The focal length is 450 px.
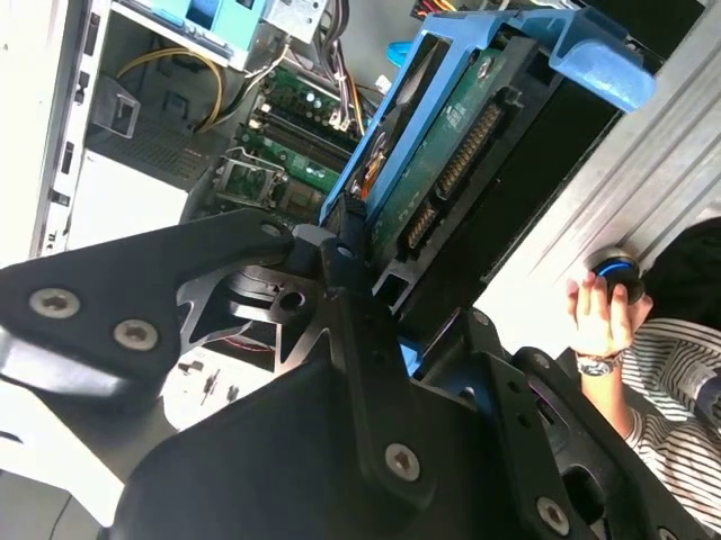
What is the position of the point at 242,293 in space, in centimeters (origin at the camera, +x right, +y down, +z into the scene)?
(-2.7, 0.6, 10.5)

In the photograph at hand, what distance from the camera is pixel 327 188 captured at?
1.652 feet

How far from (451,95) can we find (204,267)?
8.9 centimetres

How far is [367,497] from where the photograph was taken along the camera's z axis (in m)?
0.062

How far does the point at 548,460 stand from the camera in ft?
0.255

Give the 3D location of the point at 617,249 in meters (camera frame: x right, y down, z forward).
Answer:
(0.333, -0.024, 0.569)

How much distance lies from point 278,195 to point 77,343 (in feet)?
1.495

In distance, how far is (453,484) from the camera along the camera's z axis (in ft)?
0.231

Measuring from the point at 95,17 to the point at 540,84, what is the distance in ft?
0.987

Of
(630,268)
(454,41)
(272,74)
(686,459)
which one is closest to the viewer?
(454,41)

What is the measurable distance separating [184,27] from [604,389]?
69.6 cm

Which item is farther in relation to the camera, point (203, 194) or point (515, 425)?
point (203, 194)

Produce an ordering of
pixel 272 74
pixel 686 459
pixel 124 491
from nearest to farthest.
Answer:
pixel 124 491 → pixel 272 74 → pixel 686 459

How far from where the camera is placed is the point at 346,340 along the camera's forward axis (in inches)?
3.22

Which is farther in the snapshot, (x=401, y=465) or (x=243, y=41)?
(x=243, y=41)

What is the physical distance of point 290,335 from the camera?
0.110 meters

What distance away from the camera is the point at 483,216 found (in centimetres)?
11.6

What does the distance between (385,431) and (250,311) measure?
5.4 cm

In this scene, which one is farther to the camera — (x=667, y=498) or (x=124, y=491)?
(x=667, y=498)

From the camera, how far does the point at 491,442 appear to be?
0.263ft

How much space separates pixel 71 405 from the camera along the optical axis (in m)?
0.064

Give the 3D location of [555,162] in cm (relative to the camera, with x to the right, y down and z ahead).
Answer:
(4.8, -2.5, 10.7)

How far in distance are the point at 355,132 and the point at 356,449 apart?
16.51 inches
